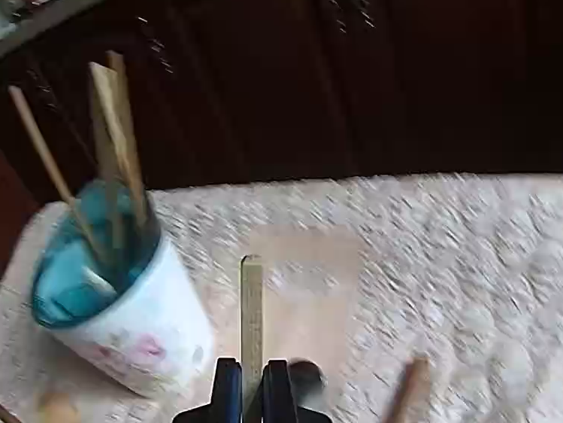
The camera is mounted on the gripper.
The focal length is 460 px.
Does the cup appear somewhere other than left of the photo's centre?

no

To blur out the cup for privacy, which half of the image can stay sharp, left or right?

right

